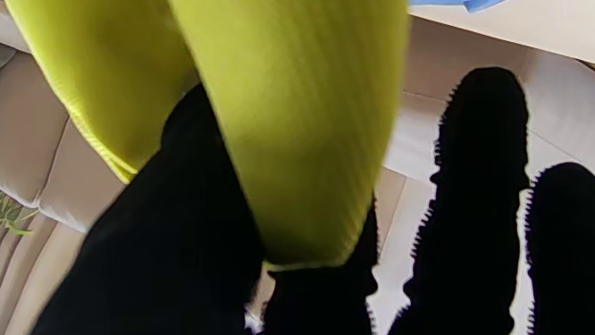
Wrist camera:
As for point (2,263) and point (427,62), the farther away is point (2,263).
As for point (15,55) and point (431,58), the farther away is point (15,55).
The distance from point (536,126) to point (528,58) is 7.8 centimetres.
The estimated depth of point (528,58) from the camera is 53.3 centimetres.
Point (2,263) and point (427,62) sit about 63.3 centimetres from each other.
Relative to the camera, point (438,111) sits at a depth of 54.4 centimetres.
